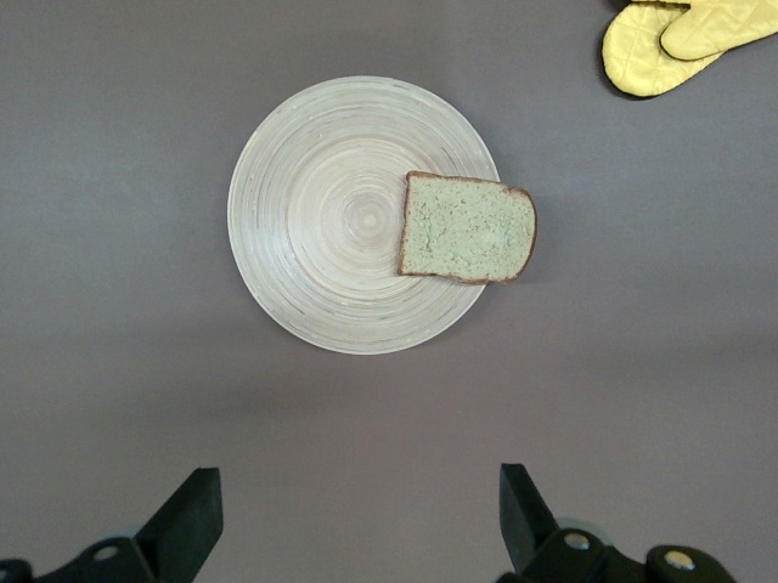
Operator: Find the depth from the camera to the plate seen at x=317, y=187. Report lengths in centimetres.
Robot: 53 centimetres
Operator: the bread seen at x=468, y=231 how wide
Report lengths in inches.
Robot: 5 inches
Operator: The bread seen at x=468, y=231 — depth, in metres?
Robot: 0.50 metres
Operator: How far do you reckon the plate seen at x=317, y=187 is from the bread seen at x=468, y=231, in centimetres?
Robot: 18 centimetres
